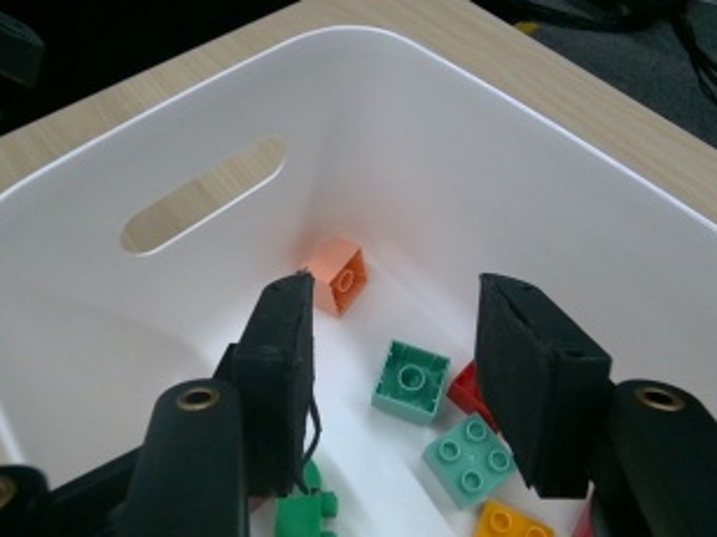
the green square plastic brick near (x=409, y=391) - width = 3.1 cm
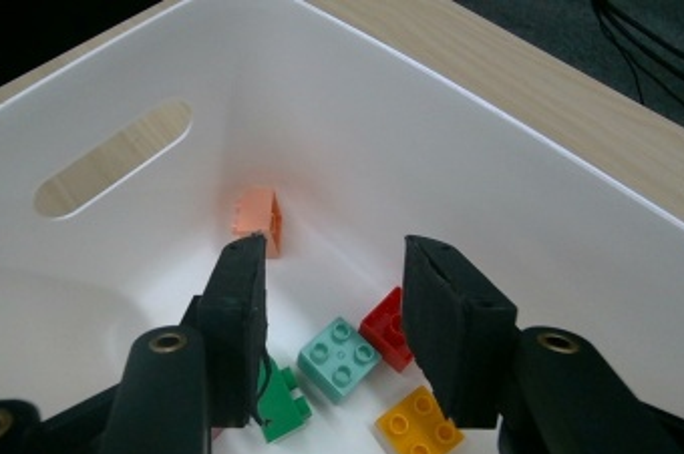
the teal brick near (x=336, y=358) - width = 3.4 cm
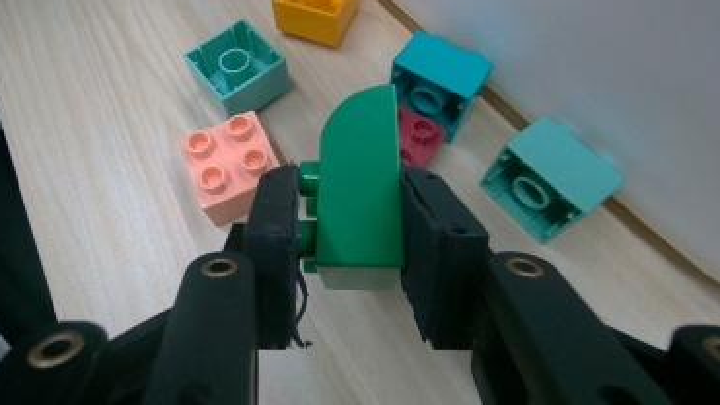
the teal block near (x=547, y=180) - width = 3.0 cm
